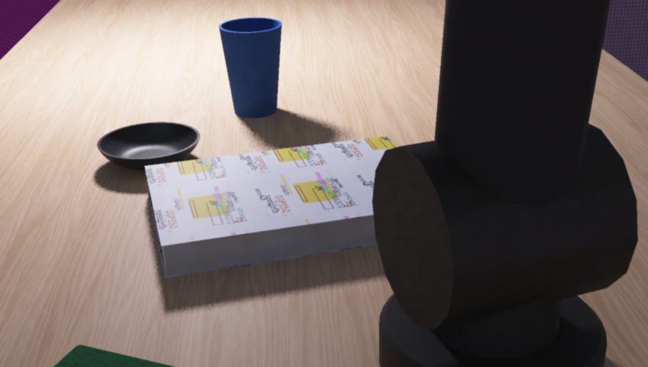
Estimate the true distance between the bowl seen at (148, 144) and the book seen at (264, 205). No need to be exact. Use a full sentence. The actual distance between the bowl seen at (148, 144) and the book seen at (264, 205) is close to 0.25m.
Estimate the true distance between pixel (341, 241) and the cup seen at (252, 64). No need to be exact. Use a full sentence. The actual distance between pixel (341, 241) and the cup seen at (252, 64) is close to 0.34m.
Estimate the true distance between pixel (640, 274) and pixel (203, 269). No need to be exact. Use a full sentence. The actual distance between pixel (640, 274) and pixel (203, 269) is close to 0.34m.
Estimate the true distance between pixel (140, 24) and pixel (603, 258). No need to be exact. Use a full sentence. The actual distance between pixel (140, 24) and pixel (603, 258) is close to 1.11m.
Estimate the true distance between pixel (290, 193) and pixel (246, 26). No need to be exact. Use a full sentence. The actual distance between pixel (290, 193) and pixel (246, 26) is close to 0.34m.
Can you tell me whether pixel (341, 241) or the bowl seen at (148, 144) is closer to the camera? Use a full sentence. Weighing pixel (341, 241) against the bowl seen at (148, 144) for camera distance, the nearer is pixel (341, 241).
